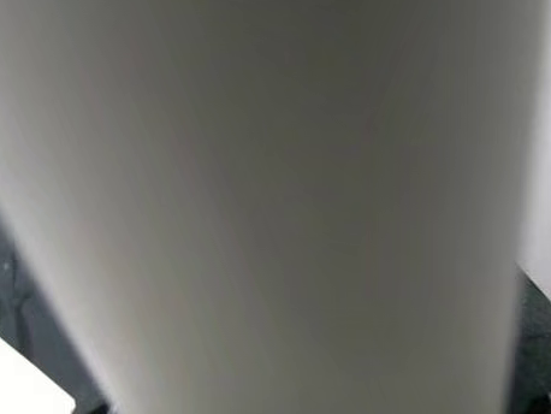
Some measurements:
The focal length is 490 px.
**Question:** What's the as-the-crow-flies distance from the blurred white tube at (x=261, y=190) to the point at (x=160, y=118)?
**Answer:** Somewhere around 1.4 centimetres.

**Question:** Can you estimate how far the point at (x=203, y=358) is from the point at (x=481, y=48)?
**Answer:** approx 4.9 centimetres

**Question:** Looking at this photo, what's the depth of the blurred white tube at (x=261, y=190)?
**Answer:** The depth is 5.4 centimetres.

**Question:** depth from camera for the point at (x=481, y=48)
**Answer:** That's 4.9 centimetres.

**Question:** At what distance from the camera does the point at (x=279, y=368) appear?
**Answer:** It's roughly 6.3 centimetres from the lens.

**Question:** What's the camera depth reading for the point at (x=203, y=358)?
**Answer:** The point at (x=203, y=358) sits about 6.3 centimetres away.

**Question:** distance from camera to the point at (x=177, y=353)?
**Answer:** It's roughly 6.2 centimetres from the lens.

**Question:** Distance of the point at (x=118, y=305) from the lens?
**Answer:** Maybe 5.9 centimetres.

